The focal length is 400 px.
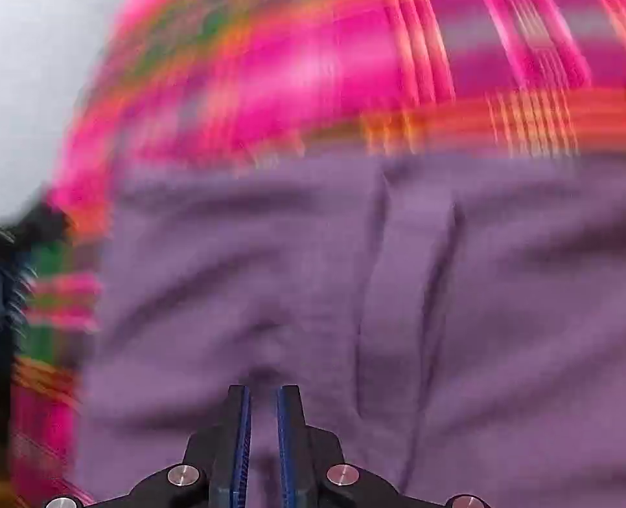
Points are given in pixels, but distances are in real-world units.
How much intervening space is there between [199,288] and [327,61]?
15.8 cm

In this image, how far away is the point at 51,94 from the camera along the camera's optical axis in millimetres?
1026

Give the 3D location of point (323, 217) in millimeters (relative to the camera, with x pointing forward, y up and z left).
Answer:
(174, 16, -5)

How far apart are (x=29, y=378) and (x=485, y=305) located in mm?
379

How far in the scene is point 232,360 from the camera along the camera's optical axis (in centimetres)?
17.2

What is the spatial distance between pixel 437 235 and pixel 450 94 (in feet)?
0.285

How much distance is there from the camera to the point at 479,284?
141mm

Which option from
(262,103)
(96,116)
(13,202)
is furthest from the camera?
(13,202)

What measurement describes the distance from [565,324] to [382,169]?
99 millimetres

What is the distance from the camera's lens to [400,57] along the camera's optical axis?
0.206 m

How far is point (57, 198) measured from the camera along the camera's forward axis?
0.352m

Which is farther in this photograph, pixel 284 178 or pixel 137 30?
pixel 137 30

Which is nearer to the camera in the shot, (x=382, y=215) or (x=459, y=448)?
(x=459, y=448)

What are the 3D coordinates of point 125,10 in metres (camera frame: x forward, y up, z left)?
(0.437, 0.349, 0.246)

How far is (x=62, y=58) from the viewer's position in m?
1.076

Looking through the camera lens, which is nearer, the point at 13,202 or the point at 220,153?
the point at 220,153

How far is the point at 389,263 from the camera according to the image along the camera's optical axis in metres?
0.153

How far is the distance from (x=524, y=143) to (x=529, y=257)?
2.35 inches

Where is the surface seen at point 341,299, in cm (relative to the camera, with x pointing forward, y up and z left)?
(15.6, -1.8, -1.1)

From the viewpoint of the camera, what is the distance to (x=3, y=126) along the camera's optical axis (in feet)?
2.812

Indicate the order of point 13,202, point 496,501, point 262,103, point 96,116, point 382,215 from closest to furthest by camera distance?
point 496,501 → point 382,215 → point 262,103 → point 96,116 → point 13,202

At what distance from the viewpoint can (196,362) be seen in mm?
179
